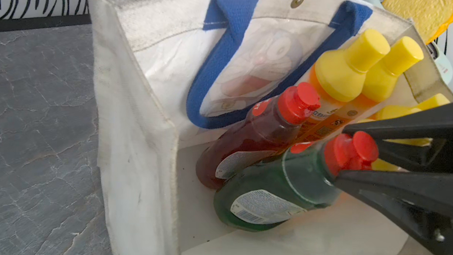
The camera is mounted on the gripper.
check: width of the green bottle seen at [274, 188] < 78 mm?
Yes
